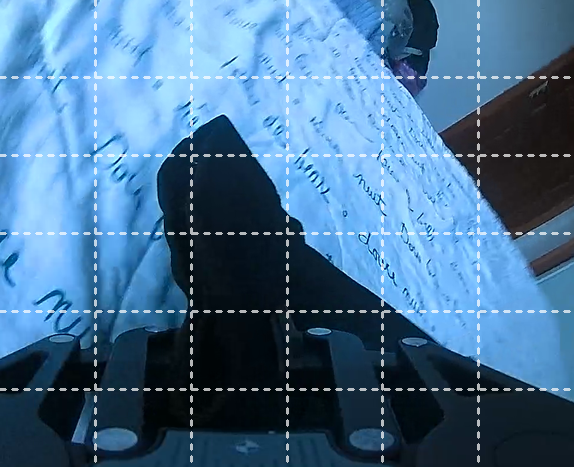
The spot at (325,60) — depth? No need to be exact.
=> 46 cm.
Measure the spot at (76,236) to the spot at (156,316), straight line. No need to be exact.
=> 4 cm.
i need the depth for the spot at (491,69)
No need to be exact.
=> 219 cm.
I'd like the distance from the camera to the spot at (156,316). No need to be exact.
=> 16 cm.
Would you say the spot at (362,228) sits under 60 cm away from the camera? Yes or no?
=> Yes.
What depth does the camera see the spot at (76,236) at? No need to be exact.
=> 15 cm.
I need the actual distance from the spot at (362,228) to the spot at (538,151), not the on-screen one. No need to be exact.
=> 254 cm.
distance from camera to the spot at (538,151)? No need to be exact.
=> 233 cm.
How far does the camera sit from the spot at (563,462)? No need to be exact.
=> 5 cm.
